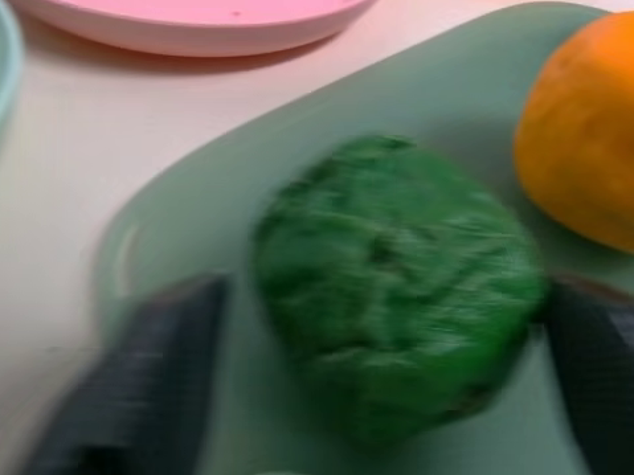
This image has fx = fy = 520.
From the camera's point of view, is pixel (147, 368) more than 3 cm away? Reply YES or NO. YES
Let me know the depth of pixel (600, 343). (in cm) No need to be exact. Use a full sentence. From the viewpoint of this photo, pixel (600, 343) is 8 cm away.
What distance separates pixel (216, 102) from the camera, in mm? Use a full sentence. The z-distance from the camera to pixel (216, 102) is 194 mm.
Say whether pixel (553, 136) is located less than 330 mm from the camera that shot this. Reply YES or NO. YES
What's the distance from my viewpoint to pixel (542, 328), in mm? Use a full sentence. Pixel (542, 328) is at a depth of 98 mm.
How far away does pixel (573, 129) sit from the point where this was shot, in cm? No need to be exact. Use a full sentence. Looking through the camera, pixel (573, 129) is about 13 cm away.
